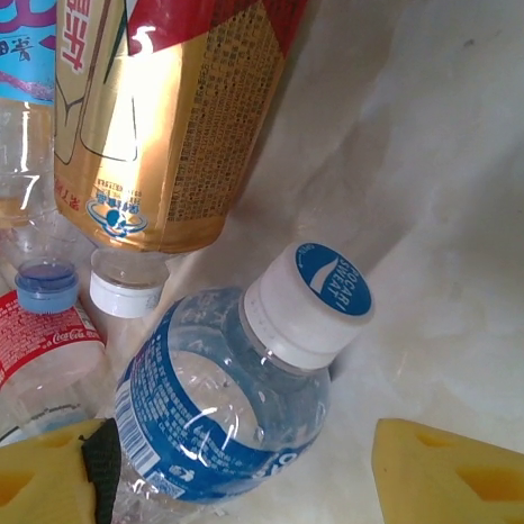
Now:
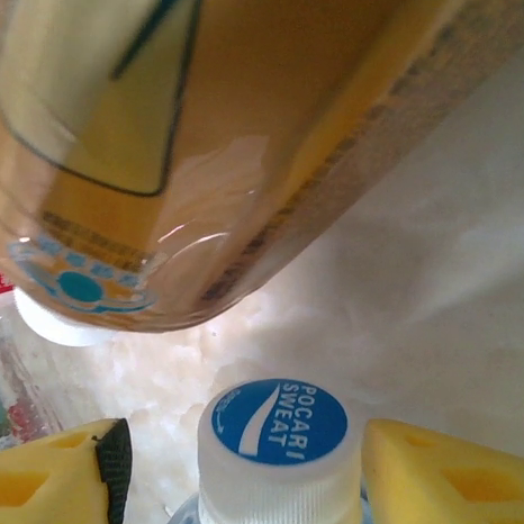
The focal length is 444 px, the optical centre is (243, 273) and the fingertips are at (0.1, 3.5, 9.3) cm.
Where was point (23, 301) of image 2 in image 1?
[98, 285]
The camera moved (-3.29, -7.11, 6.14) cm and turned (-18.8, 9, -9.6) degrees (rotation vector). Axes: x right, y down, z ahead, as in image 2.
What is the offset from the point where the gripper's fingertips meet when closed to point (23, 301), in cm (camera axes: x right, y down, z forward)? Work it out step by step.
Same point in image 1: (98, 285)
Lens distortion: small
With the camera's turn undone = (98, 285) rotated by (18.8, -9, 9.6) degrees = (18, 96)
Disparity in y = 96 - 301 = -205 px
Pixels from centre = 96 - 273 = -177 px
Depth = (focal length * move down - pixels from centre * move ahead) / disparity = (444 * (-7.11) - (-177) * 6.14) / (-205) = (-3156.84 - (-1086.78)) / (-205) = -2070.06 / (-205) = 10.1 cm
Right of the camera = (x - centre x) * depth / focal length = (23 - 243) * 10.1 / 444 = -5.0 cm
Down from the camera = (y - centre y) * depth / focal length = (301 - 273) * 10.1 / 444 = 0.6 cm
Offset = (right, down, depth) - fingertips = (-5.0, 0.6, 10.1) - (0.1, 3.5, 9.3) = (-5.1, -2.9, 0.8) cm
Between the fingers? no
